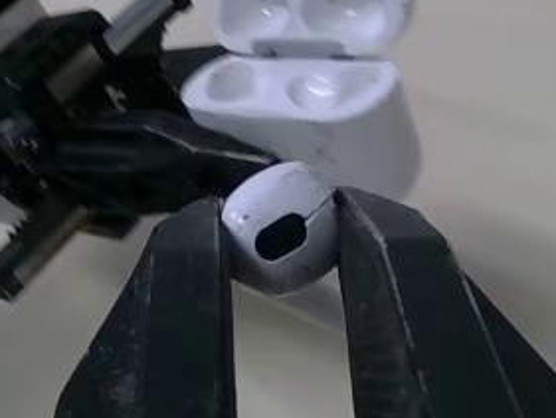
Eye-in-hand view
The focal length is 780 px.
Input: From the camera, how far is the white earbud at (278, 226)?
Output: 99 millimeters
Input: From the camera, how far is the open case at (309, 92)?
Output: 148 millimeters
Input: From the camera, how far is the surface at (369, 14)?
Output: 144 millimeters
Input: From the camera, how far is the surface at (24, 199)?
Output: 222 millimeters
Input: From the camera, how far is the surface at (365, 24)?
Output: 145 millimeters
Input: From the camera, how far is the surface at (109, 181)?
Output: 187 millimeters
